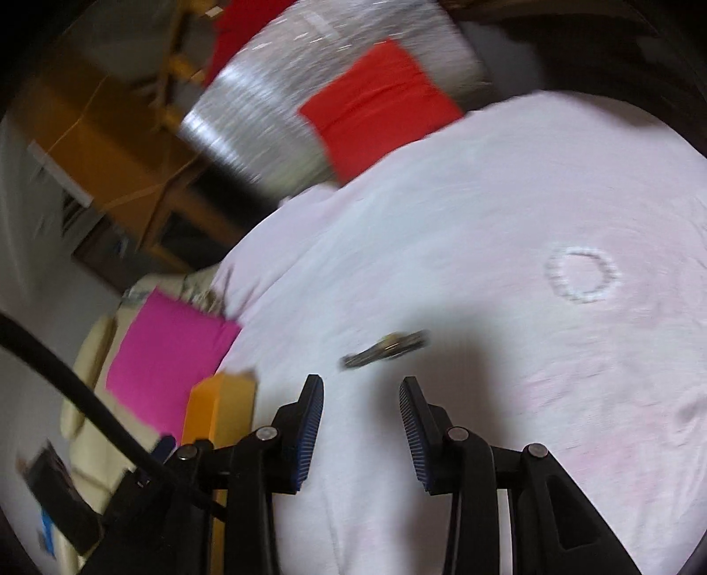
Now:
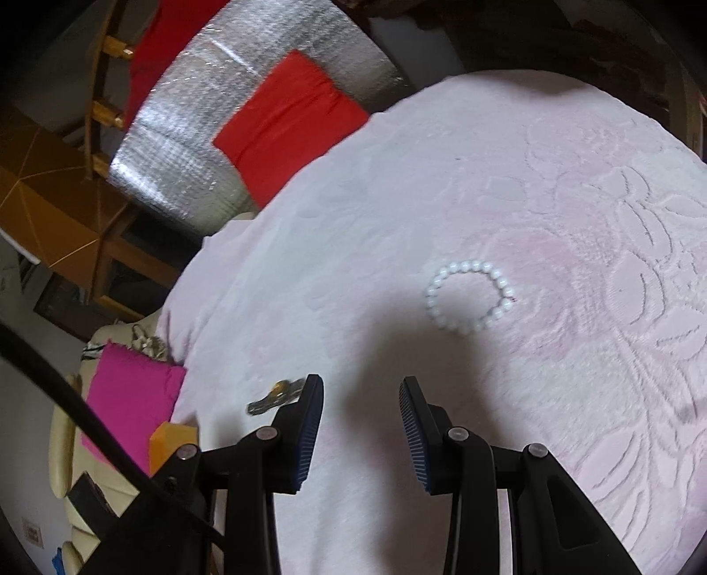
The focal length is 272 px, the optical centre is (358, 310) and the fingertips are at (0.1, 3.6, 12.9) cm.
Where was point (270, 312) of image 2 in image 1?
[373, 270]
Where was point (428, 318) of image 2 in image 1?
[552, 285]
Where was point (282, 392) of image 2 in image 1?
[391, 344]
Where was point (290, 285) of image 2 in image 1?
[398, 247]
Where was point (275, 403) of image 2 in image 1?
[382, 355]
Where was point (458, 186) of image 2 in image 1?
[567, 186]
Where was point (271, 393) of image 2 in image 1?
[375, 345]
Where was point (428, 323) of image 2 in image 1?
[551, 289]
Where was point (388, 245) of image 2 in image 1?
[509, 223]
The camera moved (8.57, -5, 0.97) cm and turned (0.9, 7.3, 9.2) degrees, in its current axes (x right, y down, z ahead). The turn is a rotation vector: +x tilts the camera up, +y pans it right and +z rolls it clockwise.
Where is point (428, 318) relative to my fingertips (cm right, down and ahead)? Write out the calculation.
Match in image 1: (552, 285)
Lens distortion: too large to triangulate
Depth by eye ≈ 20.4 cm
Right of the camera ≈ 5.4 cm
Down from the camera ≈ 0.6 cm
From the fingertips = (right, down, depth) - fingertips = (5.4, 0.6, 20.4) - (0.1, 3.6, 12.9) = (5.3, -3.0, 7.5) cm
Would closing now pinch that exact spot? no
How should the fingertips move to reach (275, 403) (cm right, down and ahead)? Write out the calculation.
Match in image 1: (382, 355)
Lens distortion: too large to triangulate
Depth by eye ≈ 27.4 cm
Right of the camera ≈ -9.0 cm
Down from the camera ≈ 10.1 cm
From the fingertips = (right, down, depth) - fingertips = (-9.0, 10.1, 27.4) - (0.1, 3.6, 12.9) = (-9.1, 6.5, 14.5) cm
Would closing now pinch that exact spot? no
